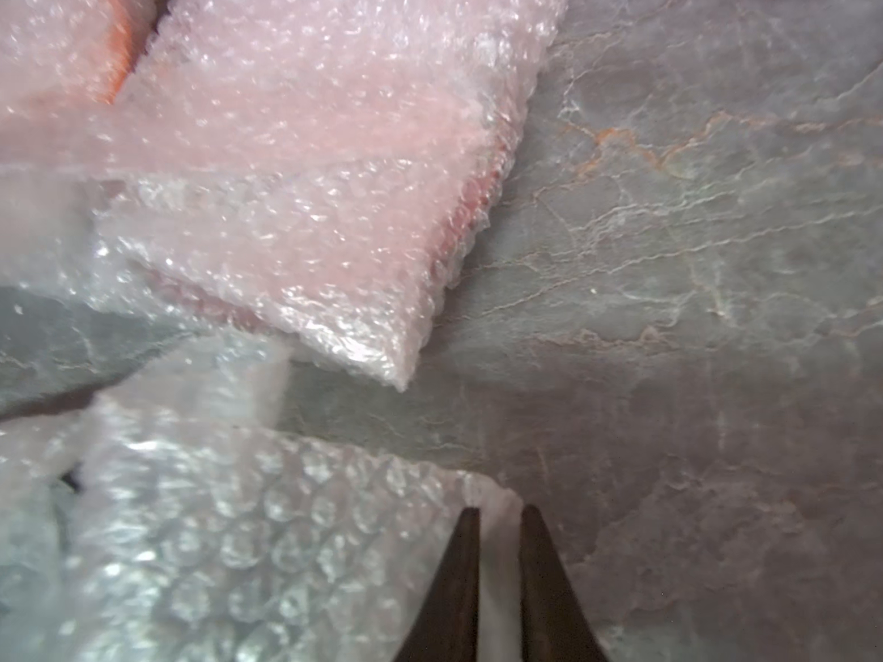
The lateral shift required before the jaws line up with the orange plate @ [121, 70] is 157 millimetres left.
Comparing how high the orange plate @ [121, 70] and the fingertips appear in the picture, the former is higher.
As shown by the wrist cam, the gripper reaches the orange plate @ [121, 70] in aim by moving up.
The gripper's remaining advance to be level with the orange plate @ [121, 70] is 120 millimetres.
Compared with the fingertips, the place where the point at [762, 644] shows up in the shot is lower.
